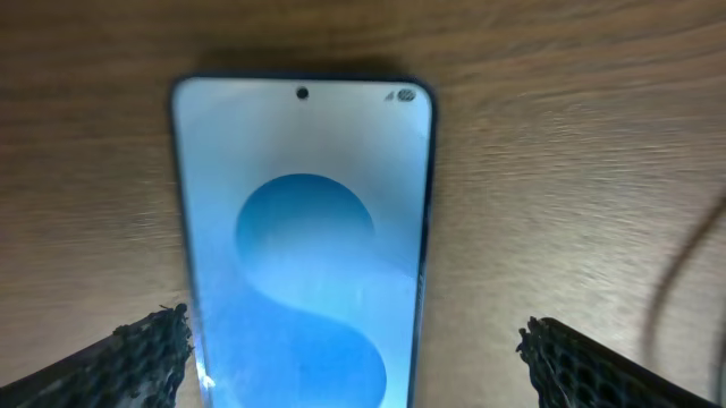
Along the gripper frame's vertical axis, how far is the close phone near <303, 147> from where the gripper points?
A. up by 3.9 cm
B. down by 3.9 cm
A. up by 3.9 cm

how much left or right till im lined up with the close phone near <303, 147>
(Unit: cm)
Left by 1.7 cm

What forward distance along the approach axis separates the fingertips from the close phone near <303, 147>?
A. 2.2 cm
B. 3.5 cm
B. 3.5 cm

